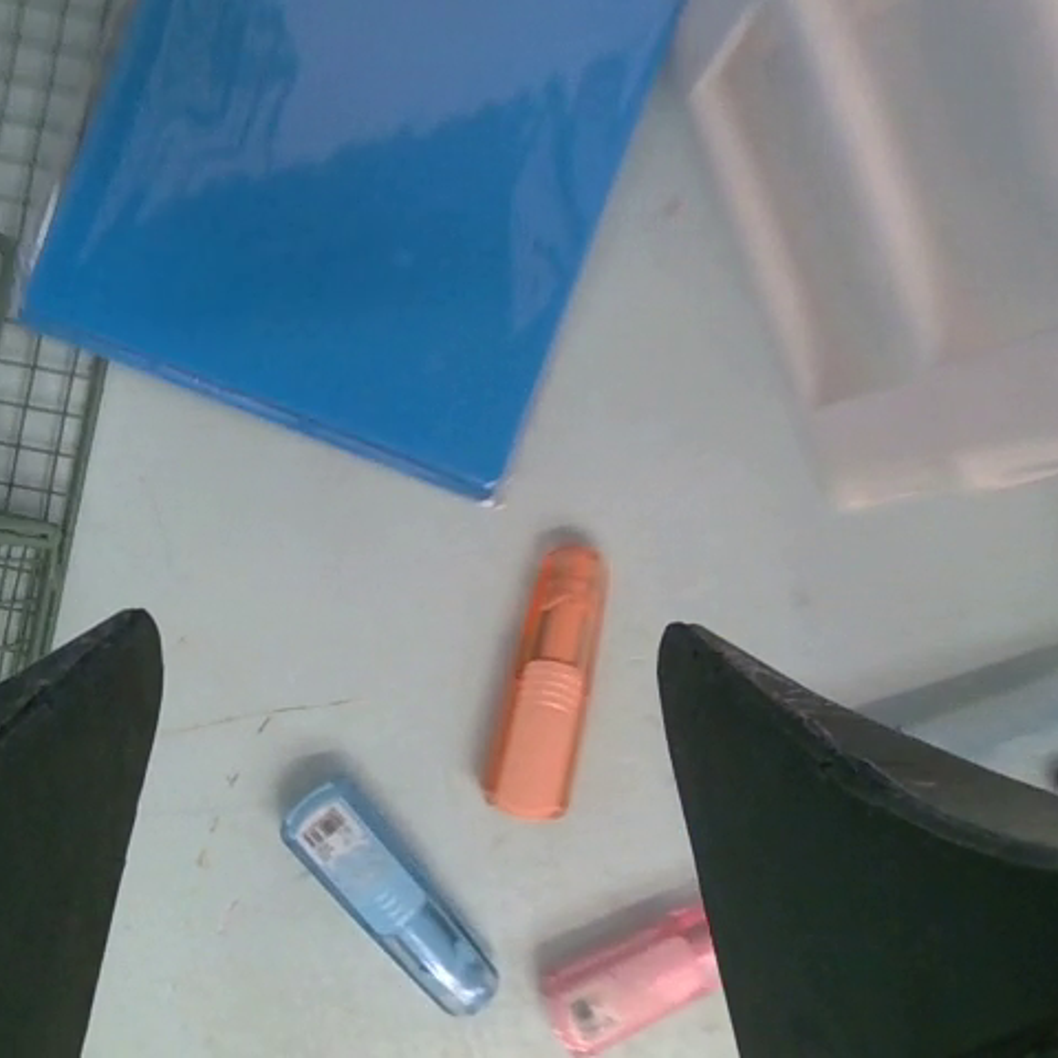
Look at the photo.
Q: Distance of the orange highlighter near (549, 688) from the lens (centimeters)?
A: Estimated at 29.0 centimeters.
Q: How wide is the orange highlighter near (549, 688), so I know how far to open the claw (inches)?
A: 0.9 inches, roughly.
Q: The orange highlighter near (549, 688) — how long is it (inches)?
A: Somewhere around 3.4 inches.
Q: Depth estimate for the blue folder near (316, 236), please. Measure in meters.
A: About 0.298 meters from the camera.
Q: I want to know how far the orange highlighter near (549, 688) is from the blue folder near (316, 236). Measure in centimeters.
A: About 15.8 centimeters.
